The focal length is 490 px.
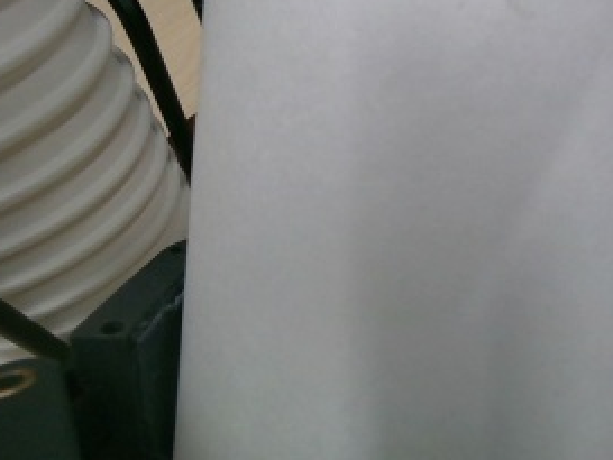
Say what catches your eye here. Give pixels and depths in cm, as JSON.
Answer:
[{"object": "cup", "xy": [445, 216], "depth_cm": 4.9}]

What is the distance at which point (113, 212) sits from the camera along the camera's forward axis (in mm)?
140

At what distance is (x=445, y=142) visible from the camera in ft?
0.16

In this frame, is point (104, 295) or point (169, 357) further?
point (104, 295)

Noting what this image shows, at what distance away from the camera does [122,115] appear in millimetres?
136

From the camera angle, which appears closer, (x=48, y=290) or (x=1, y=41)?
(x=1, y=41)

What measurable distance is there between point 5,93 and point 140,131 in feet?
0.13

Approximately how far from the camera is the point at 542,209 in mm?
48

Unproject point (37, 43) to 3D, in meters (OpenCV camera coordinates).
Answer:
(-0.056, -0.039, 0.110)

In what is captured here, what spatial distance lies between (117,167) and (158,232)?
0.03 metres

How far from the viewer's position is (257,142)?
0.187ft

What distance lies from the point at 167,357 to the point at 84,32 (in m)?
0.09

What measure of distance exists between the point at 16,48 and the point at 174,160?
66 mm

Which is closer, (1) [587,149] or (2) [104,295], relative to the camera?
(1) [587,149]

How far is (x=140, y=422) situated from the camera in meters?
0.07

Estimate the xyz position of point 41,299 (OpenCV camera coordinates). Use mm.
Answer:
(-70, 18, 140)

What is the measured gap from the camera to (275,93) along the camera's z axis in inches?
2.21

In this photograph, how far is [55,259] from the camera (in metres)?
0.13
